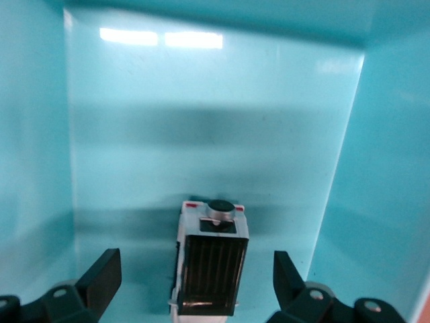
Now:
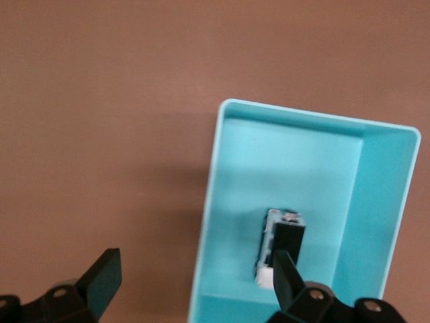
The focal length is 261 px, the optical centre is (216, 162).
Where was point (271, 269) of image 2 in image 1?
[189, 314]
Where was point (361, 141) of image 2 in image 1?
[361, 57]
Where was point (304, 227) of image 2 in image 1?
[244, 239]
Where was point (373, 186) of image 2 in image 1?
[387, 147]
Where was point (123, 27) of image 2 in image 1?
out of view
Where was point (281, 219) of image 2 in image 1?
[203, 223]
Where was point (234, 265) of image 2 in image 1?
[134, 293]
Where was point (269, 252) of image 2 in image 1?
[182, 284]
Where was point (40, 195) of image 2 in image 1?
out of view
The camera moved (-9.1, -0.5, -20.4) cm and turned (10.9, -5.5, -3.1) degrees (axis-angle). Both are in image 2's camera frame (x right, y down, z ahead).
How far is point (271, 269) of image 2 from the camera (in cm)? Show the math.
In image 1: (189, 314)
Lens distortion: small
Without the rotation = (189, 314) rotated by (-10.9, 5.5, 3.1) degrees = (201, 387)
Shift in y = 387 - 269 = 118 px
Pixels from centre = 387 - 162 = 225 px
Depth = (focal length · move down - pixels from centre · move ahead) / shift = (261 · (-0.5) - 225 · (-20.4)) / 118 = (-130.5 - (-4590)) / 118 = 4459.5 / 118 = 37.8 cm
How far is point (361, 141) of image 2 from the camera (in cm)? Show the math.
In image 1: (361, 57)
Lens distortion: small
Without the rotation = (361, 57) rotated by (-10.9, 5.5, 3.1) degrees = (391, 115)
Shift in x = 391 - 361 = 30 px
Pixels from centre = 391 - 216 = 175 px
Depth = (focal length · move right - pixels from centre · move ahead) / shift = (261 · (-9.1) - 175 · (-20.4)) / 30 = (-2375.1 - (-3570)) / 30 = 1194.9 / 30 = 39.8 cm
